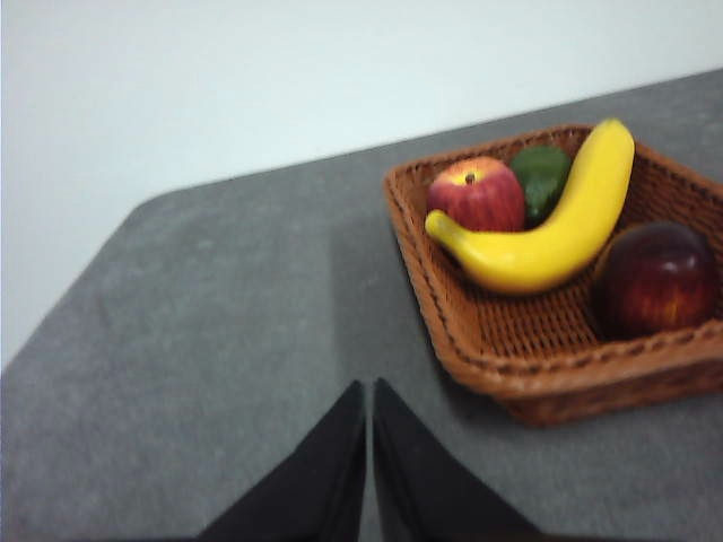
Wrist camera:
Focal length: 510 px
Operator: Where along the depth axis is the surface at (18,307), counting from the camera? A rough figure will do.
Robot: 77 cm
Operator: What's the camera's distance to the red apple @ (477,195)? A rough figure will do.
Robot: 34 cm
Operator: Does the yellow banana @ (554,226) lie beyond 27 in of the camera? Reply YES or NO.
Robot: NO
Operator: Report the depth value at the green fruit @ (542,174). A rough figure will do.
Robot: 38 cm
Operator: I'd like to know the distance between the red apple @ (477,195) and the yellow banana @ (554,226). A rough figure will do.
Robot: 5 cm
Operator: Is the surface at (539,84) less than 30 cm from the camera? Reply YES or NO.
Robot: NO
